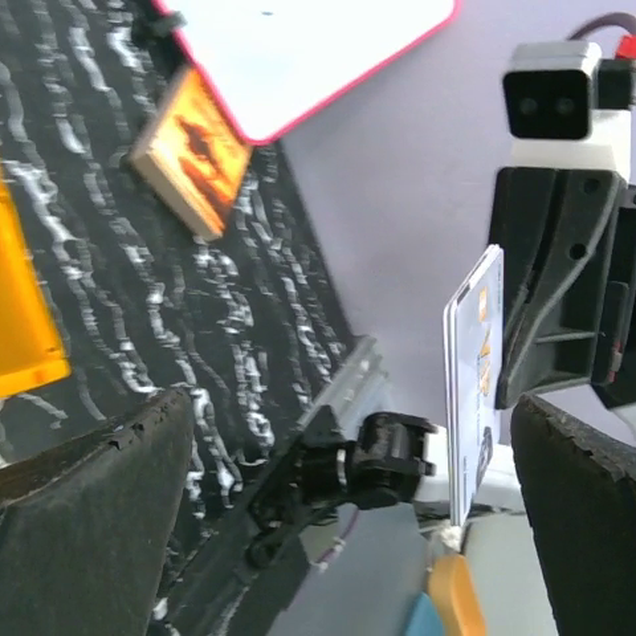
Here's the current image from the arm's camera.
So how far away from us is the card @ (475, 308) in this picture, in mm? No need to be exact.
177 mm.
left or right of the gripper, the card @ (475, 308)?
Right.
